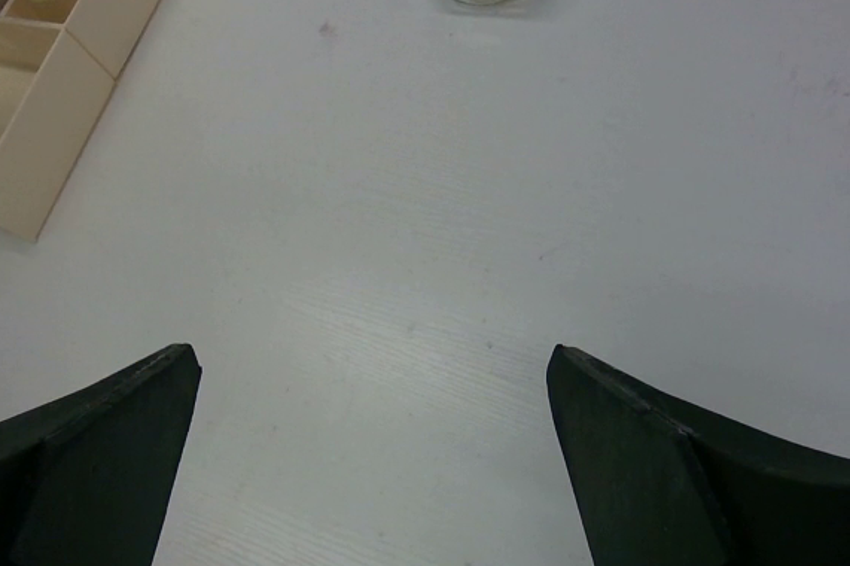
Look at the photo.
Prompt: From this vantage point, how far off is the tray at pixel column 39, row 143 in millimetres?
Response: 472 mm.

Prompt: What side-to-side motion aligns the claw with the tray at pixel column 39, row 143 in millimetres?
Response: 270 mm left.

